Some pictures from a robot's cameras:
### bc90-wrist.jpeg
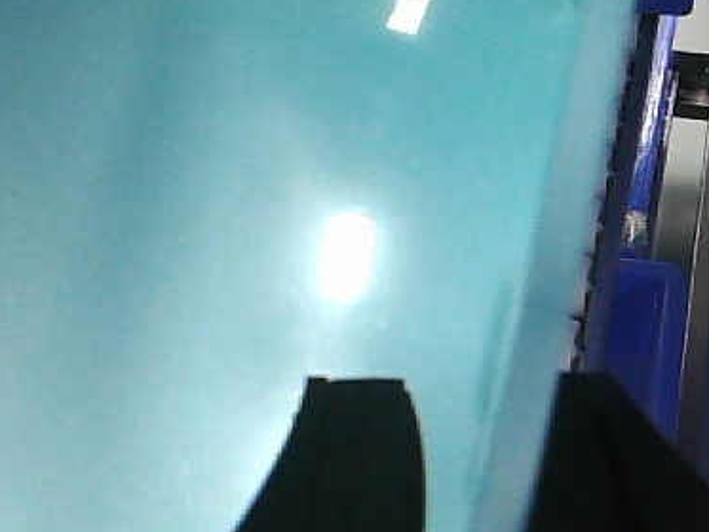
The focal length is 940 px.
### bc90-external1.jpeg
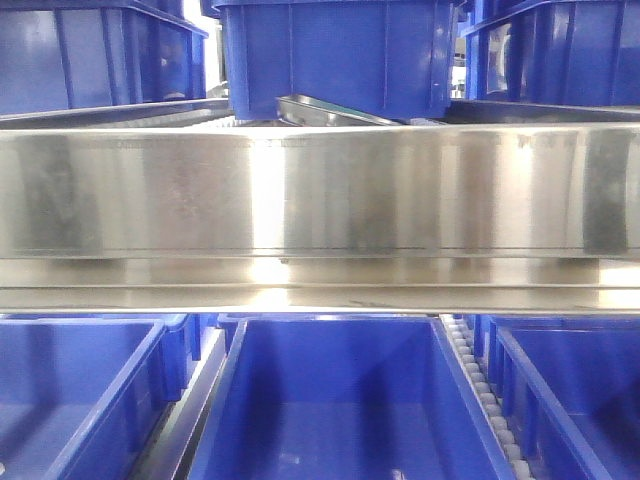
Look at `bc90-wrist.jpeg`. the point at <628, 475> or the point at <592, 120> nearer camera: point at <628, 475>
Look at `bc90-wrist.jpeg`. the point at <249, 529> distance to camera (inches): 3.5
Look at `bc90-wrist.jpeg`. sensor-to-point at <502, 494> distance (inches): 3.8
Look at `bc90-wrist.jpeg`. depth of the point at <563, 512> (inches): 3.6
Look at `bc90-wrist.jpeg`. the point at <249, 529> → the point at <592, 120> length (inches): 2.4
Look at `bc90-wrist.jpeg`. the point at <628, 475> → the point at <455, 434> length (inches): 5.6
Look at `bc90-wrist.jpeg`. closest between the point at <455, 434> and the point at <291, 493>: point at <291, 493>
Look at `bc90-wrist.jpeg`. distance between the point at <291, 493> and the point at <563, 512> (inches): 1.0
